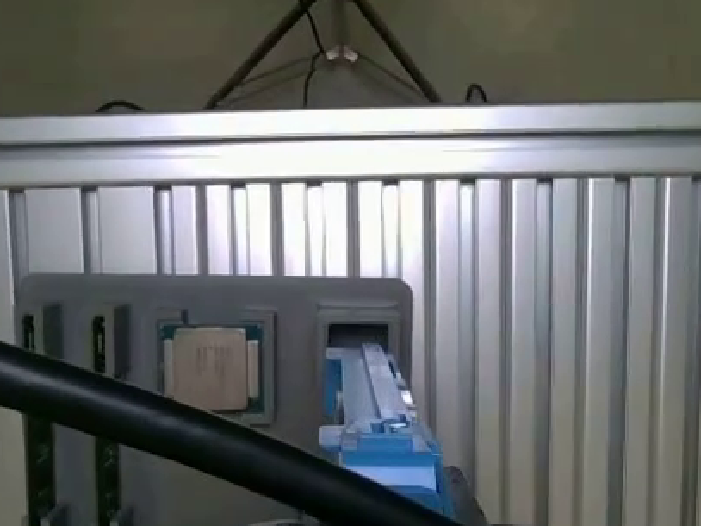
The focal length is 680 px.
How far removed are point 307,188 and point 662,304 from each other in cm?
19.8

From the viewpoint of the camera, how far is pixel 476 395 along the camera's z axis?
1.181 feet

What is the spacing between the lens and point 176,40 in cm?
120.4

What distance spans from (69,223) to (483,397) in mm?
239

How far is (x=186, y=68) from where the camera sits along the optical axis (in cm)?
120.3

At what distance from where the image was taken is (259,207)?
358 millimetres

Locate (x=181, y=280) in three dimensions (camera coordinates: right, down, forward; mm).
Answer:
(-88, 9, 352)

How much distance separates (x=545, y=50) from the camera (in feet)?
3.995

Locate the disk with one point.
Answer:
[381, 442]

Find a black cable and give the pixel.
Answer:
(126, 416)

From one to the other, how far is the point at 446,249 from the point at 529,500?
0.471 ft

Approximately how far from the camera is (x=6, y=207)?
0.357m

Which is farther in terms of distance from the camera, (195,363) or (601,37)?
(601,37)

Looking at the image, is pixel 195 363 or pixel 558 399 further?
pixel 558 399

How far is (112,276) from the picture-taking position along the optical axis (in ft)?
1.155

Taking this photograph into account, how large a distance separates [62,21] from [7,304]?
3.300 feet

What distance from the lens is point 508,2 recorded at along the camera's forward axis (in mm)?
1221

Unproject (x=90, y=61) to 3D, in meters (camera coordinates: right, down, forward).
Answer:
(-0.457, -0.353, 1.200)

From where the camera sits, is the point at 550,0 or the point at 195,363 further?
the point at 550,0
